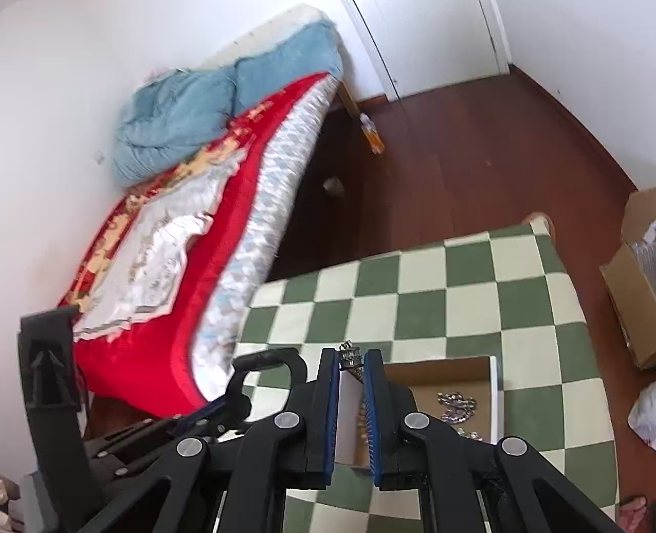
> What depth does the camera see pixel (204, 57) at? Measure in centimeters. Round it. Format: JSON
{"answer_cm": 186}
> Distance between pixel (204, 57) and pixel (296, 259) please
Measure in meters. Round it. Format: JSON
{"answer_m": 1.78}
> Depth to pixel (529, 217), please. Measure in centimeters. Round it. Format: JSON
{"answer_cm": 96}
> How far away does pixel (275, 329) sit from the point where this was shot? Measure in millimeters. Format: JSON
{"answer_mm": 558}
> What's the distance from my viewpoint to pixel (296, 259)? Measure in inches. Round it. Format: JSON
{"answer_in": 55}
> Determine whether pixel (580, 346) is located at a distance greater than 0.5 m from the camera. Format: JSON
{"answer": false}
